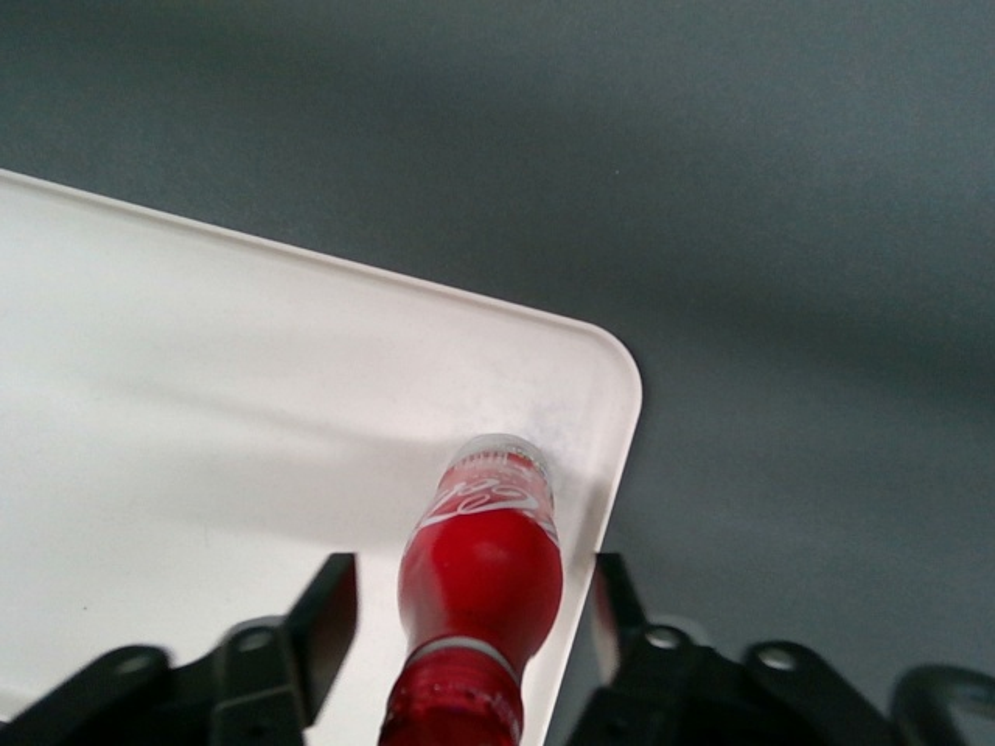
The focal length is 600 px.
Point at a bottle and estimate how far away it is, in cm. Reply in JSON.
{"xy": [474, 622], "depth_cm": 14.9}
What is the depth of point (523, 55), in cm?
27.7
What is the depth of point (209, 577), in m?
0.300
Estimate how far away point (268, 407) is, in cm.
29.2
